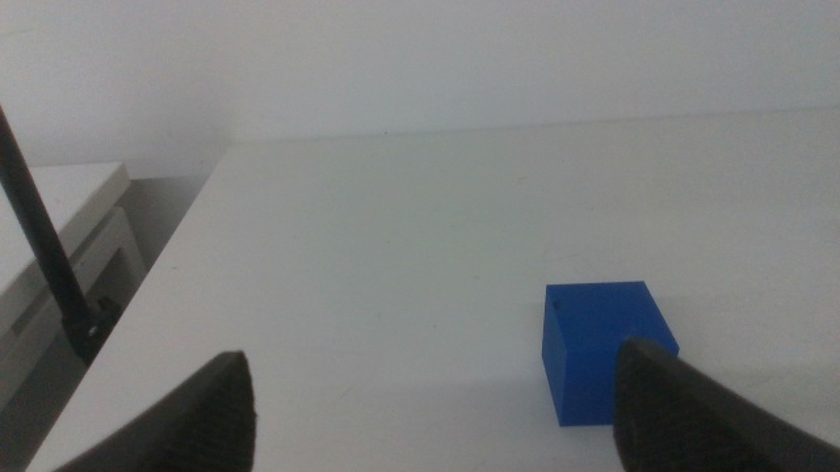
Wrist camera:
axial distance tip to the dark rod at x=38, y=236: 29.6 centimeters
the blue cube at x=607, y=348 side-to-side offset from the fingertips: right: 8.2 centimeters
gripper advance needed to reach the blue cube at x=607, y=348: 13.5 centimeters
